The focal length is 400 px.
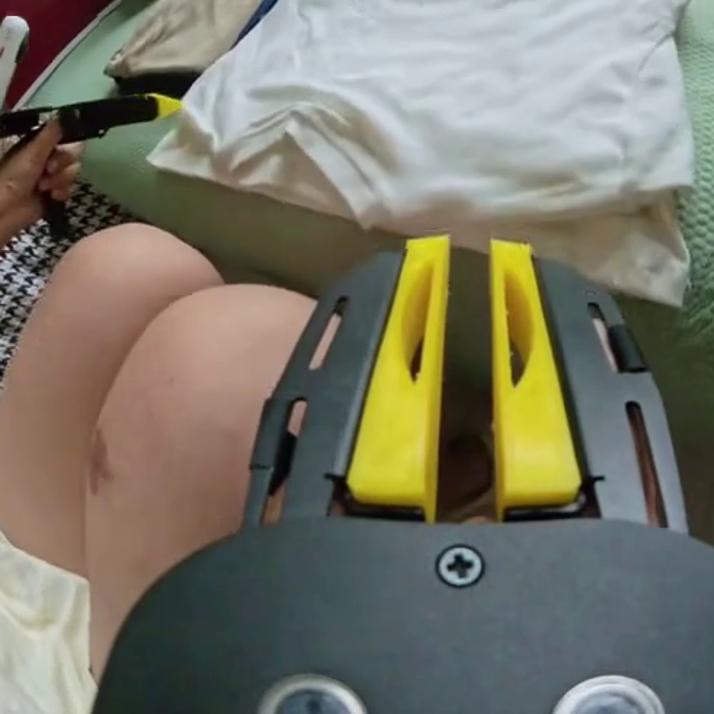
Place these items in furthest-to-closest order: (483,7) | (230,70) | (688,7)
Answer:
(230,70), (483,7), (688,7)

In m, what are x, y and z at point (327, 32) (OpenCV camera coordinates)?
(-0.049, -0.308, 0.318)

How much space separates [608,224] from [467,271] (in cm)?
8.4

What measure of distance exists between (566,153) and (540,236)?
0.05 metres

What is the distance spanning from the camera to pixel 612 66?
0.17 meters

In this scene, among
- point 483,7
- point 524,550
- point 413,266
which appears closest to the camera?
point 524,550

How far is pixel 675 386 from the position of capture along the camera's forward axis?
0.556ft

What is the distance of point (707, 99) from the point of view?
146 millimetres

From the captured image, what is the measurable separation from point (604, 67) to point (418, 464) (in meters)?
0.25

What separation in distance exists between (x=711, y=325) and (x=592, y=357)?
0.474ft

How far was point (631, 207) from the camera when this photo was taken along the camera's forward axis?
0.15m

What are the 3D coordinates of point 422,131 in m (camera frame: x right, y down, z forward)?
(0.036, -0.139, 0.224)

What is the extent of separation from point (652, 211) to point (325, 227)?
0.689 feet

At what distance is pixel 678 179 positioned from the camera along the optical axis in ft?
0.43

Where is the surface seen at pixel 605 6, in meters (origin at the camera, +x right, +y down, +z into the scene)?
(0.173, -0.257, 0.183)

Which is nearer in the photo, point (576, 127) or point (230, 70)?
point (576, 127)

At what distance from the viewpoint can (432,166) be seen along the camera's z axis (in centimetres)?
21.5

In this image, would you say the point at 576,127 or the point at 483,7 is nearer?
the point at 576,127

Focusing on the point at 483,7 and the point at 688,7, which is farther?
the point at 483,7

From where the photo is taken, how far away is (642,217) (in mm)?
149

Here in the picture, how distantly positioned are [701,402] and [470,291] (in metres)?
0.14

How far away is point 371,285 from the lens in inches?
3.88

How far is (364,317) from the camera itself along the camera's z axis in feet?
0.30
